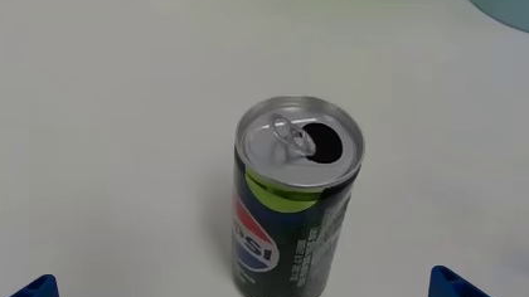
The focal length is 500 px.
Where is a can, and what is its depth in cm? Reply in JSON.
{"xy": [294, 175], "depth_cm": 18.9}
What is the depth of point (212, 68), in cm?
39.8
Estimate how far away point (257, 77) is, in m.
0.392
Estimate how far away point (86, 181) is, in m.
0.311
